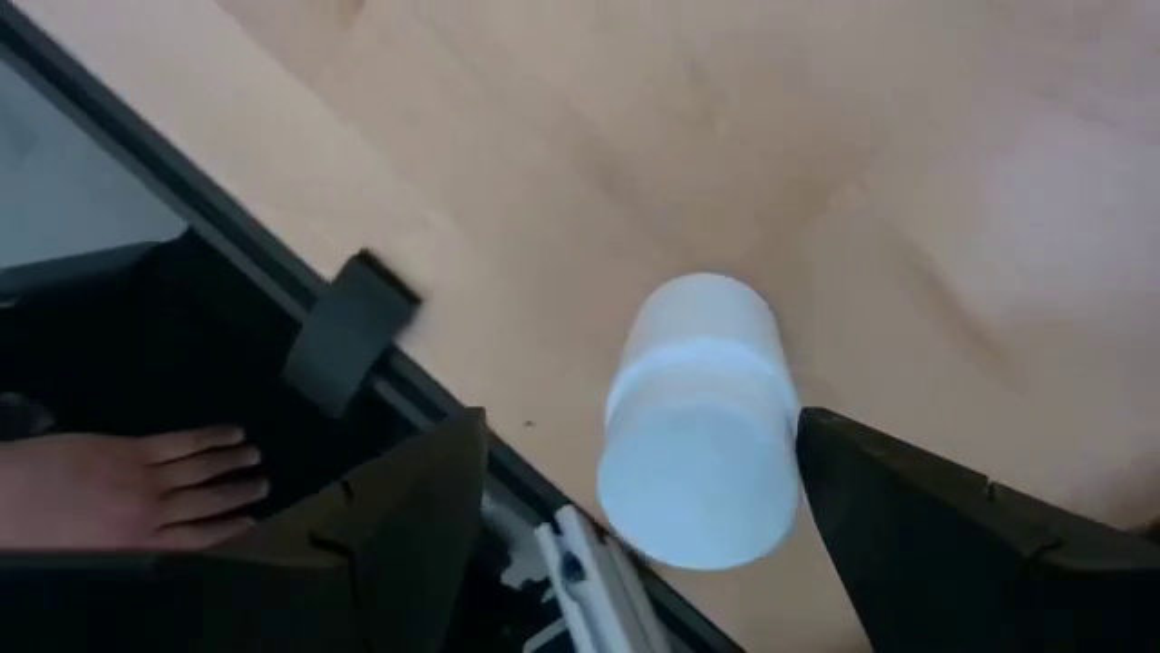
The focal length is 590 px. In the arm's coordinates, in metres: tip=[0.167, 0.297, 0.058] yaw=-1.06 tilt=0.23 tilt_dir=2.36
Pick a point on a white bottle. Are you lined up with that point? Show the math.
White bottle: pixel (698, 427)
Going straight down, the gripper lands at: (640, 429)
Offset right in the picture ~ 0.010 m
Offset up in the picture ~ 0.002 m
Picture right, in the arm's axes = (cos(yaw), sin(yaw)) = (cos(-1.06), sin(-1.06)) = (0.489, -0.872)
Picture up, in the arm's axes = (-sin(yaw), cos(yaw)) = (0.872, 0.489)
Move = offset right * picture right + offset up * picture up = 0.010 * (0.489, -0.872) + 0.002 * (0.872, 0.489) = (0.007, -0.008) m
New position = tip + move = (0.167, 0.297) + (0.007, -0.008) = (0.174, 0.289) m
Distance to move = sqrt(0.007**2 + (-0.008)**2) = 0.011 m
Lined up (within 0.02 m)? 0.011 < 0.02, so yes
